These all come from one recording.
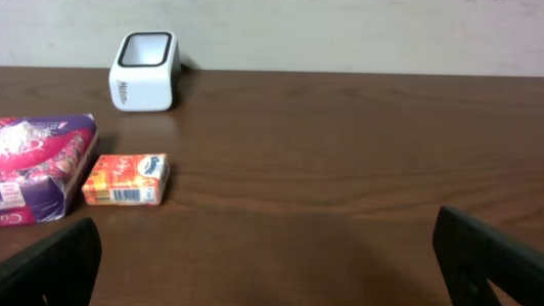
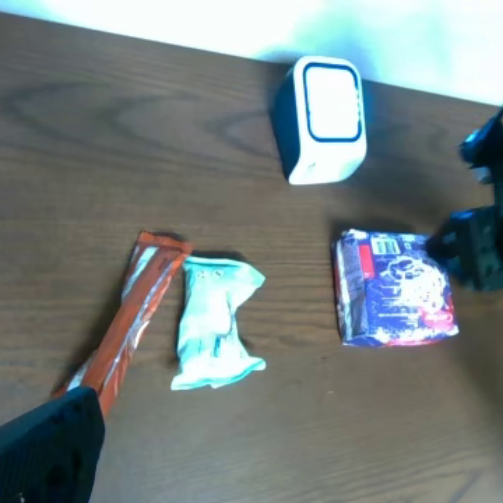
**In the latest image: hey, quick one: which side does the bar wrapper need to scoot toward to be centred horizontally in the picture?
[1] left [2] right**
1

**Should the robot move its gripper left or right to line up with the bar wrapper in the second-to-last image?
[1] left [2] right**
1

